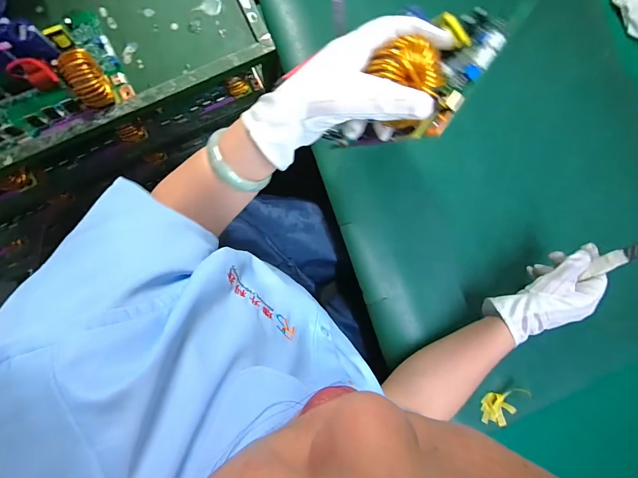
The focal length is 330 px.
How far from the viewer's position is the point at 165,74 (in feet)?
1.557

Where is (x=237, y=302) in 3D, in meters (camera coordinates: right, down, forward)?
(-0.063, 0.050, 0.253)

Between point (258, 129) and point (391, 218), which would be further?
point (391, 218)

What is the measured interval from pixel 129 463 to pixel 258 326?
4.67 inches

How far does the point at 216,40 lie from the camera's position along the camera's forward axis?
477 mm

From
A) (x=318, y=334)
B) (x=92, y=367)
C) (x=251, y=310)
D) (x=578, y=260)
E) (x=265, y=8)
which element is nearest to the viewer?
(x=92, y=367)

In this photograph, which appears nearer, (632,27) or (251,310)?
(251,310)

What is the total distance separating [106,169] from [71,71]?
0.248 meters

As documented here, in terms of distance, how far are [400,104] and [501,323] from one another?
0.329 metres

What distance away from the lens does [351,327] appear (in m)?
0.559

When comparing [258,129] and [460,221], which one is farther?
[460,221]

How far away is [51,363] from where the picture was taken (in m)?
0.153

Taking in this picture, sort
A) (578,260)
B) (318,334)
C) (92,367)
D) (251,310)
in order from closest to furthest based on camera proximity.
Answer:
(92,367) → (251,310) → (318,334) → (578,260)

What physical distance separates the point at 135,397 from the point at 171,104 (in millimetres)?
547

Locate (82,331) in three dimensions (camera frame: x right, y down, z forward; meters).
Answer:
(-0.122, 0.048, 0.166)

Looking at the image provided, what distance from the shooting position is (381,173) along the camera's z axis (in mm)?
513

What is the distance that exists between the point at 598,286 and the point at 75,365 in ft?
1.719

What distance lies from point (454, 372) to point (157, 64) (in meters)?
0.598

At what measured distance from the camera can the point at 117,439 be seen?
146mm

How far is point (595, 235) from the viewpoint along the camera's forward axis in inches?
23.42

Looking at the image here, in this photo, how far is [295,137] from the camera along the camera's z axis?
0.275m

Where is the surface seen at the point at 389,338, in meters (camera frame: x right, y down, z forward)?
(0.107, 0.151, 0.499)

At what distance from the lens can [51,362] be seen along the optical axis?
153mm
